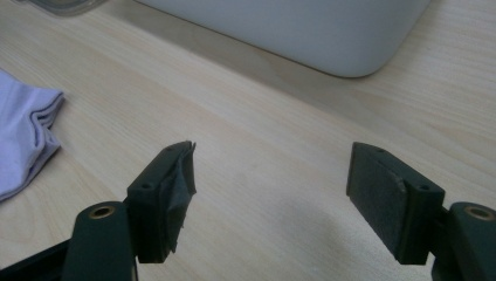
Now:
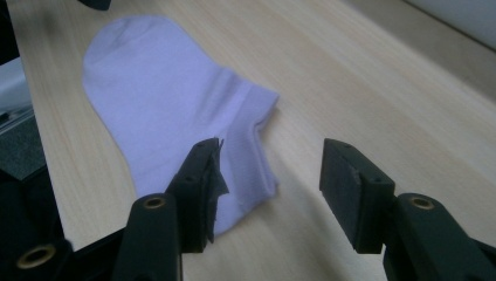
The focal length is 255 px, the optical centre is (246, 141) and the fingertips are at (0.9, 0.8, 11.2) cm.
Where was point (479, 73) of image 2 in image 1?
[201, 44]
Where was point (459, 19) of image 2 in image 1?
[184, 14]
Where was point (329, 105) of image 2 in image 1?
[105, 90]
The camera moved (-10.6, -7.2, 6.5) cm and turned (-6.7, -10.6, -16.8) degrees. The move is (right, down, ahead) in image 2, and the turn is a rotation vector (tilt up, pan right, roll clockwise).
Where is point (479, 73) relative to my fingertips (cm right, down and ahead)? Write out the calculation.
In image 1: (201, 44)
Lens distortion: small
With the camera's turn undone = (201, 44) rotated by (6.7, 10.6, 16.8) degrees = (283, 7)
Shift in x = 283 - 479 = -196 px
Pixels from centre = 283 - 246 = 37 px
Depth = (focal length * move right - pixels from centre * move ahead) / shift = (255 * (-10.6) - 37 * 6.5) / (-196) = (-2703 - 240.5) / (-196) = -2943.5 / (-196) = 15.0 cm
Right of the camera = (x - centre x) * depth / focal length = (479 - 246) * 15.0 / 255 = 13.7 cm
Down from the camera = (y - centre y) * depth / focal length = (73 - 141) * 15.0 / 255 = -4.0 cm
From the fingertips = (right, down, depth) - fingertips = (13.7, -4.0, 15.0) - (0.9, 0.8, 11.2) = (12.8, -4.8, 3.8) cm
Is that point where the fingertips would close? no
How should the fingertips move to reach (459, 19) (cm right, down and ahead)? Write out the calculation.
In image 1: (184, 14)
Lens distortion: small
With the camera's turn undone = (184, 14) rotated by (6.7, 10.6, 16.8) degrees = (275, -30)
Shift in x = 275 - 459 = -184 px
Pixels from centre = 275 - 246 = 29 px
Depth = (focal length * move right - pixels from centre * move ahead) / shift = (255 * (-10.6) - 29 * 6.5) / (-184) = (-2703 - 188.5) / (-184) = -2891.5 / (-184) = 15.7 cm
Right of the camera = (x - centre x) * depth / focal length = (459 - 246) * 15.7 / 255 = 13.1 cm
Down from the camera = (y - centre y) * depth / focal length = (19 - 141) * 15.7 / 255 = -7.5 cm
From the fingertips = (right, down, depth) - fingertips = (13.1, -7.5, 15.7) - (0.9, 0.8, 11.2) = (12.2, -8.3, 4.5) cm
Is that point where the fingertips would close? no
